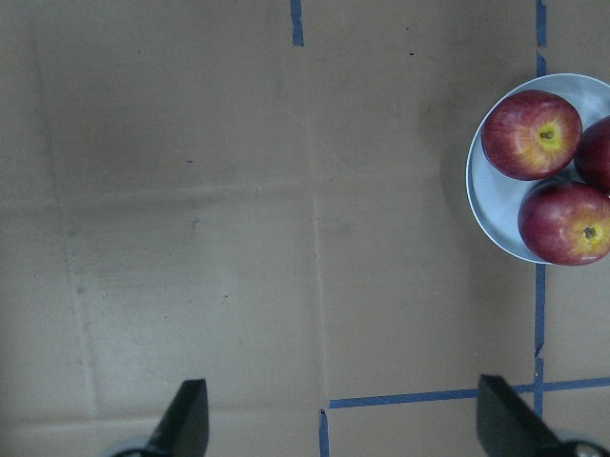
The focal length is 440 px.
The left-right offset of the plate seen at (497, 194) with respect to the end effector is 178 mm to the right.
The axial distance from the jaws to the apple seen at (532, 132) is 222 mm.
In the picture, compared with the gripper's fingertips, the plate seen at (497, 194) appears higher.
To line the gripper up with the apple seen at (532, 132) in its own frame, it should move 177 mm to the right and 119 mm up.
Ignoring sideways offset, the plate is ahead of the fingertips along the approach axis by 289 mm.
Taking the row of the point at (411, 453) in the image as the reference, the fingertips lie above it.
